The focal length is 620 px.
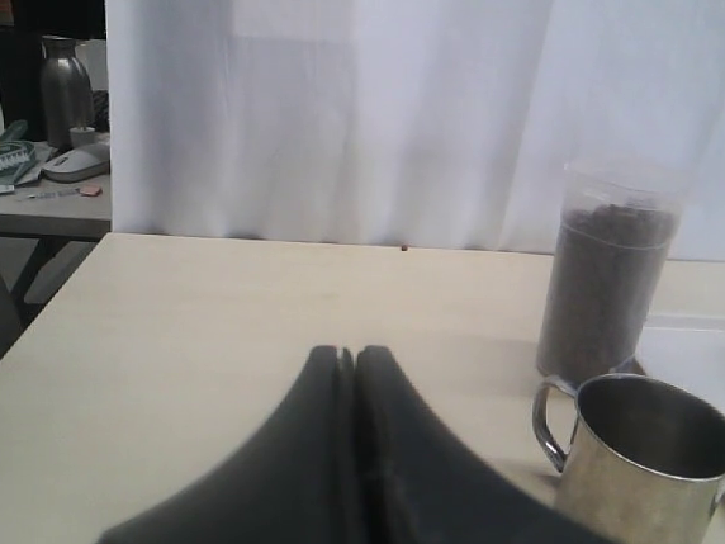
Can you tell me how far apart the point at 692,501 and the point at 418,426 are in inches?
11.12

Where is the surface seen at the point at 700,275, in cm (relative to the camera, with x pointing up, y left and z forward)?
(-0.4, -36.0, 67.5)

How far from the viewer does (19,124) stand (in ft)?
2.96

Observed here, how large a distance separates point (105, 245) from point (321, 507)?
2.100 feet

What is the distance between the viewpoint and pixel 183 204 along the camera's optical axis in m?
0.66

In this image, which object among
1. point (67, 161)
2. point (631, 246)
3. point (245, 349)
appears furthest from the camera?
point (67, 161)

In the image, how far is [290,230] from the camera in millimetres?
677

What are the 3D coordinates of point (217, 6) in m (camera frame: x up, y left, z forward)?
(0.243, 0.133, 0.568)

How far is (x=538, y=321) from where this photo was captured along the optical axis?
0.57 m

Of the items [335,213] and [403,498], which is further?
[335,213]

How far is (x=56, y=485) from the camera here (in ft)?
1.21

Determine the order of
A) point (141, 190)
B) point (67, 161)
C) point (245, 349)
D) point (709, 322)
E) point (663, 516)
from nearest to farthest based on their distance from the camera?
point (663, 516), point (245, 349), point (709, 322), point (141, 190), point (67, 161)

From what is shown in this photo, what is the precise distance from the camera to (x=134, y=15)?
22.45 inches

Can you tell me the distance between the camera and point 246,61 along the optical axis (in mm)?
590

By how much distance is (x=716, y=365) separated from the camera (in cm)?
52.3

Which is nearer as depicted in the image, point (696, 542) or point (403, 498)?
point (403, 498)

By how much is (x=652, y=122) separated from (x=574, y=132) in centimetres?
7.6

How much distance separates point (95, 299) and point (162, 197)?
15.0 cm

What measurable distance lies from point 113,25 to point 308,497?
610 mm

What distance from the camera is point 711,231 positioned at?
2.250ft

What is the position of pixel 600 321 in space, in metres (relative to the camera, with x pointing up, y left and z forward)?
(-0.035, -0.168, 0.447)

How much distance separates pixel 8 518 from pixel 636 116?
0.61 metres

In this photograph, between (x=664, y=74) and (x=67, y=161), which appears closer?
(x=664, y=74)
